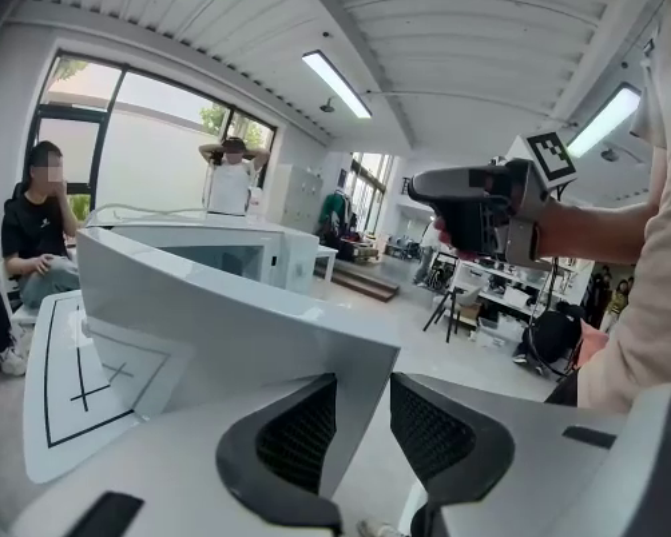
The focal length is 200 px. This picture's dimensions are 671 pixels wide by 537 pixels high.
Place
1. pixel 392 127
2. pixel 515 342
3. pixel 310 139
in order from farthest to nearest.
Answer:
pixel 310 139
pixel 392 127
pixel 515 342

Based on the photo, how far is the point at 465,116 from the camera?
1.994 m

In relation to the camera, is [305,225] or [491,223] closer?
[491,223]

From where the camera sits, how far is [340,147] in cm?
405.4

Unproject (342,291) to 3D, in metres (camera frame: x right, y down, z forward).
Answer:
(0.119, 0.395, 3.375)

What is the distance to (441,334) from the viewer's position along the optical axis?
2428 millimetres

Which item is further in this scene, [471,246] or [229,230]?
[229,230]

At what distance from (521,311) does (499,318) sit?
1.310 feet

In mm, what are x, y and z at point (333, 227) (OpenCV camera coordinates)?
(-58, -992, 4868)

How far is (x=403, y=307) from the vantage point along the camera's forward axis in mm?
3094

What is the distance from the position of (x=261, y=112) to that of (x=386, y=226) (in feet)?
14.324

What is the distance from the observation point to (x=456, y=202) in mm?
209

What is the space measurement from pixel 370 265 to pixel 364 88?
3.558m

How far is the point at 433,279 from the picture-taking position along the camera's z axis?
3611 mm

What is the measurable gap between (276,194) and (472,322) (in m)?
3.885

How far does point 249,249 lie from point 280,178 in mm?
3351

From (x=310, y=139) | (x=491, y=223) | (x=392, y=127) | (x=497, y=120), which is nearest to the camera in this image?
(x=491, y=223)

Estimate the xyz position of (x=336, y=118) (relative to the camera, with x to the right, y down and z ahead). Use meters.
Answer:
(-0.055, -2.721, 3.200)

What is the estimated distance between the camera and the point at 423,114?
7.616 feet

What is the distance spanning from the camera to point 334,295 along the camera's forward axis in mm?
3141

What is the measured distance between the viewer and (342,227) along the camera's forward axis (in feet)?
16.539

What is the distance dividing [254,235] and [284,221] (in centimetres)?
326.9

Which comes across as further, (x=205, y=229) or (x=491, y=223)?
(x=205, y=229)
